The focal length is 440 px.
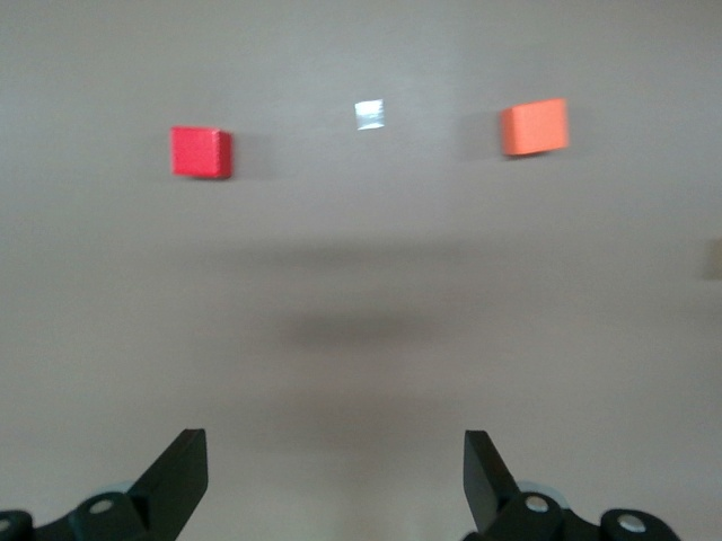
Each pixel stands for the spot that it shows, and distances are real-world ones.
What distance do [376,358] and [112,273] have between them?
0.34 metres

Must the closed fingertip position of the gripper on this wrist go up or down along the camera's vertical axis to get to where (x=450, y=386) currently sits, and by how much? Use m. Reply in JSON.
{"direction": "down", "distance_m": 0.082}

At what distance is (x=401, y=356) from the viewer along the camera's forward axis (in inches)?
22.02

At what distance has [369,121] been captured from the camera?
0.49m

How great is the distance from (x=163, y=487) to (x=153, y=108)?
0.48 m

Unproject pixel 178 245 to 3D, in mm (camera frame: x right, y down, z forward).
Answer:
(-223, -36, 523)

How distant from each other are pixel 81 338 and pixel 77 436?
14.7 cm

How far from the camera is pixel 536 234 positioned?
521mm

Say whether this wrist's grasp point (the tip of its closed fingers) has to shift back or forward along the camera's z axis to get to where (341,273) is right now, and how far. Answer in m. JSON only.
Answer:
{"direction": "forward", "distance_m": 0.368}

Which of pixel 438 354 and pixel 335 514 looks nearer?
pixel 438 354

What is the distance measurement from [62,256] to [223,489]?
0.38 m

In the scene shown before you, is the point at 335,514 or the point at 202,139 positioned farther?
the point at 335,514

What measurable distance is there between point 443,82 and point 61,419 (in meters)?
0.65

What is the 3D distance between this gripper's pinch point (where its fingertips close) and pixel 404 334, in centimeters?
39.2

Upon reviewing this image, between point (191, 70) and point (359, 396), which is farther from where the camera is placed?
point (359, 396)

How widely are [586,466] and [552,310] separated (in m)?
0.24

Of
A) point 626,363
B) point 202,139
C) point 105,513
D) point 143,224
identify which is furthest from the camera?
point 626,363

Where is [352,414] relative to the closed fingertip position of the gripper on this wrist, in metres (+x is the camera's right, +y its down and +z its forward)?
(-0.006, 0.122, 0.416)

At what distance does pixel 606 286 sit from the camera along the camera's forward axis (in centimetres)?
53.7

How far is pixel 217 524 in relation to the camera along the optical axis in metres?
0.63

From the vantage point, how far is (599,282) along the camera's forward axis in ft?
1.76

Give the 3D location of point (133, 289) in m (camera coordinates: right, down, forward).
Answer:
(-0.285, 0.017, 0.536)

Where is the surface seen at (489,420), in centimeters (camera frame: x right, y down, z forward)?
(16.7, 19.5, 58.3)

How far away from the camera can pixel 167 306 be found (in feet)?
1.78

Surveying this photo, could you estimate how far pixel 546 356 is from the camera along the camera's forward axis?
0.56m

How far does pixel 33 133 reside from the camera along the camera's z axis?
48.9 centimetres

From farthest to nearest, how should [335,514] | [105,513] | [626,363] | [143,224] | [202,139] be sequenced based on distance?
[335,514] > [626,363] > [143,224] > [202,139] > [105,513]
